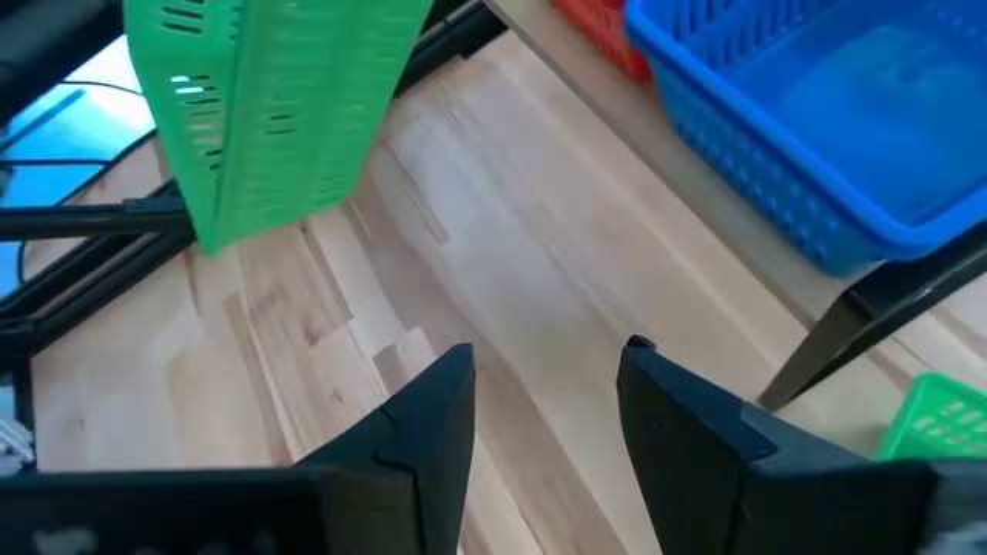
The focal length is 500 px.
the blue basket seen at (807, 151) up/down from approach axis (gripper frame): 1.6 inches up.
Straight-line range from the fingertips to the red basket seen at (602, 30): 6.8 inches.
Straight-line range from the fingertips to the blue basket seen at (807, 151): 3.6 inches.
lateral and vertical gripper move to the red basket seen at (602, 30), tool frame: 1.2 inches right, then 3.2 inches up.
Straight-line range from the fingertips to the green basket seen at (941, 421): 10.1 inches.
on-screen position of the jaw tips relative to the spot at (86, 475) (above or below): Above.
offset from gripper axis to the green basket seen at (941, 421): 8.2 inches right, then 3.9 inches down.
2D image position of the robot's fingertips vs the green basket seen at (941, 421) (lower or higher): Higher.
